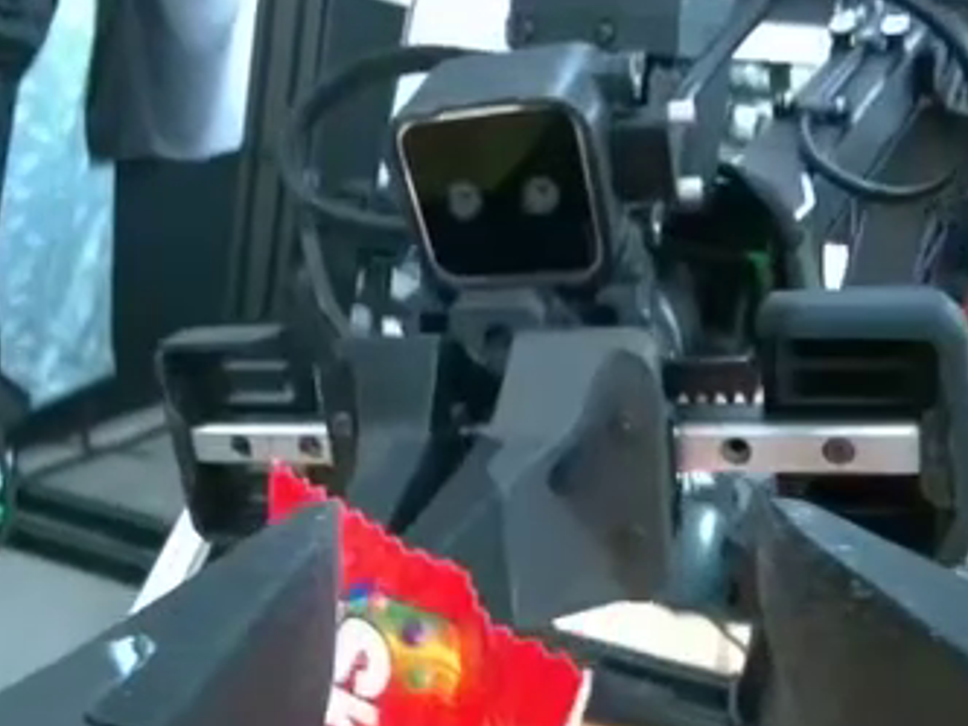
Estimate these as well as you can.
Looking at the image, how far left or right of the fingertips is the red crinkled candy wrapper?
Answer: 1.5 cm to the left
Please tell me if, in the camera image, the end effector must shift up or down to be aimed at the red crinkled candy wrapper.
[A] down
[B] up
Answer: A
